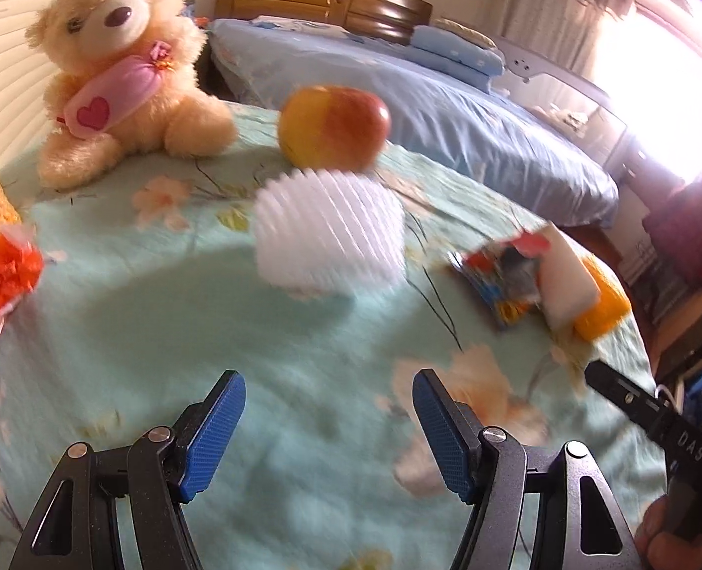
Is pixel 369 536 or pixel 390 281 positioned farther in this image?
pixel 390 281

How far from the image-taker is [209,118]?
210 mm

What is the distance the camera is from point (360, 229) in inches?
5.64

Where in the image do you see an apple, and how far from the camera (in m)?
[334, 125], 0.203 m

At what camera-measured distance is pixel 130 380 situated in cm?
10.6

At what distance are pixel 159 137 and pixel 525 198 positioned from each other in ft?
2.283

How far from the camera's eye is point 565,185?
68.4 cm

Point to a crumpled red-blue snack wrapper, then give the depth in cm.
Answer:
(500,277), 19.7 cm

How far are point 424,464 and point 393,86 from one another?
466mm

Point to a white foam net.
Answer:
[331,232]

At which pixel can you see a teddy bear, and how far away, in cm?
[117, 73], 12.7 cm

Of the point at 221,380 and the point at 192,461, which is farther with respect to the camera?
the point at 221,380

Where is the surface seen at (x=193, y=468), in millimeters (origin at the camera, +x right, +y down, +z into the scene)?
(-40, 48, 62)

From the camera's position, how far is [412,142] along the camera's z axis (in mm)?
379

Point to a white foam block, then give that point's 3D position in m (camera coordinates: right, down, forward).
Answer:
(568,287), at (0.160, 0.000, 0.185)

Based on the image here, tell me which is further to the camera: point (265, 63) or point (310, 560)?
point (265, 63)

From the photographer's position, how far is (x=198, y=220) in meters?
0.181

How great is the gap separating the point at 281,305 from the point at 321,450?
76 mm

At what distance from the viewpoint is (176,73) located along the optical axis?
0.580 ft

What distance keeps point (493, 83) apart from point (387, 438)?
97.53 inches

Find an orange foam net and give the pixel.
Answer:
[600, 302]

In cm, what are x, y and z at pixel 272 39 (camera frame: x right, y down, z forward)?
(-20.1, -69.9, 64.2)

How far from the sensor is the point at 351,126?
0.677ft
